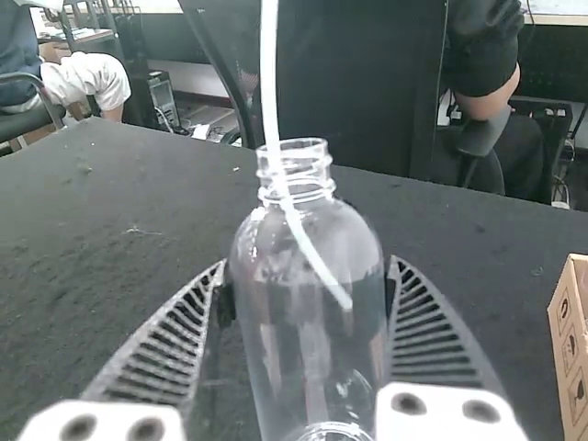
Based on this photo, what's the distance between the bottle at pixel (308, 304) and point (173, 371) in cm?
3.9 cm

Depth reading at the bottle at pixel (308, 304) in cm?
11.3 cm

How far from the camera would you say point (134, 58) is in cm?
238.0 cm

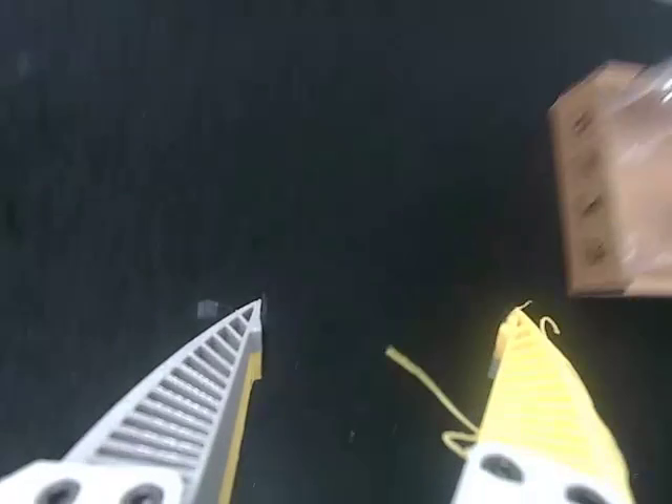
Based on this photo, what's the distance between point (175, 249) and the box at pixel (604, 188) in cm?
30.2 cm

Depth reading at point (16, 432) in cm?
27.4 cm

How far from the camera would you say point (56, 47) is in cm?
32.5 cm

